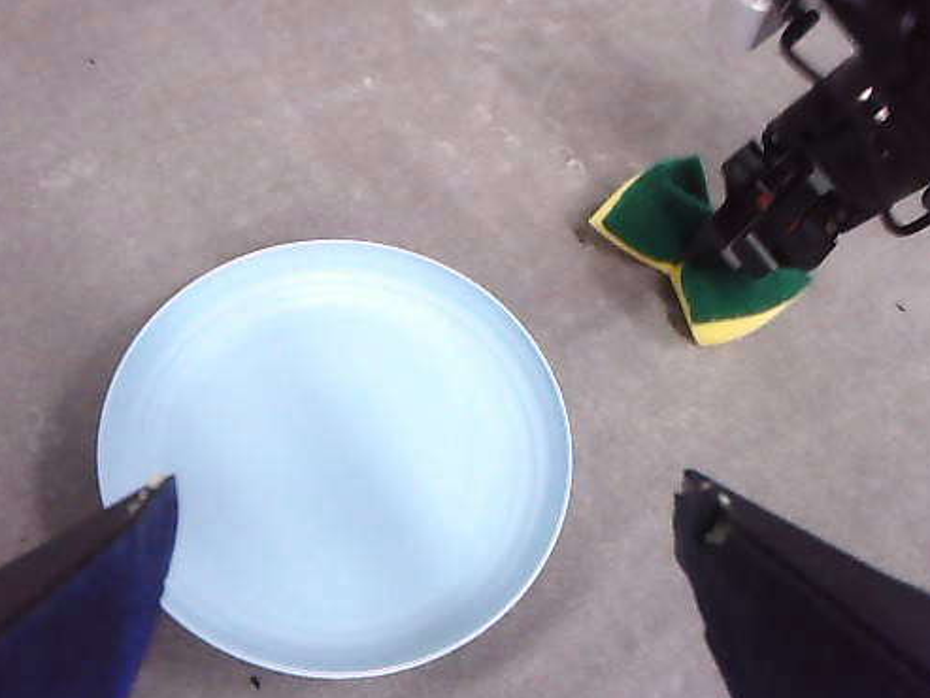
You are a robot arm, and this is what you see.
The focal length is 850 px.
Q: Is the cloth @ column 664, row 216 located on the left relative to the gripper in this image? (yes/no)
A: no
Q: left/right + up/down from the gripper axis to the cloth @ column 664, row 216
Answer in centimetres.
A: 12.6 cm right; 3.1 cm down
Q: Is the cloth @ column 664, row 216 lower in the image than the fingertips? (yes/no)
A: no
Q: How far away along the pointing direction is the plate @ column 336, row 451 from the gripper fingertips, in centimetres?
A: 23.0 cm
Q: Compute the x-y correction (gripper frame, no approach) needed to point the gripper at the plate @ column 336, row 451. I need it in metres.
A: 0.041 m left; 0.116 m down
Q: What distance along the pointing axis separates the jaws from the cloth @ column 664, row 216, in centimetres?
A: 33.5 cm
